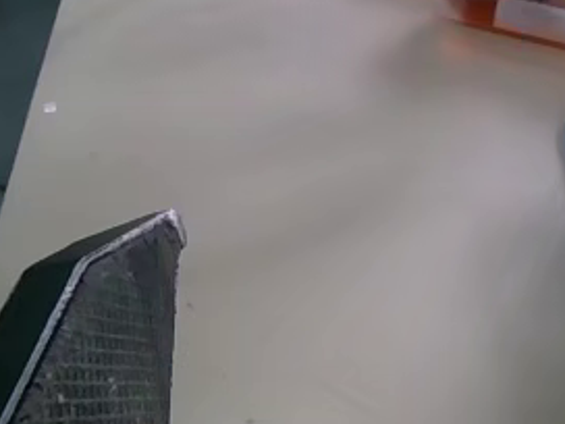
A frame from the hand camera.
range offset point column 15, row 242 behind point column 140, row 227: 214 mm
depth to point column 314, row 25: 379 mm
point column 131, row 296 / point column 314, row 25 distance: 308 mm
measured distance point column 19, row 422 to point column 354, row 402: 220 mm
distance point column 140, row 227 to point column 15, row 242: 228 mm
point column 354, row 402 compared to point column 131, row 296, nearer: point column 131, row 296
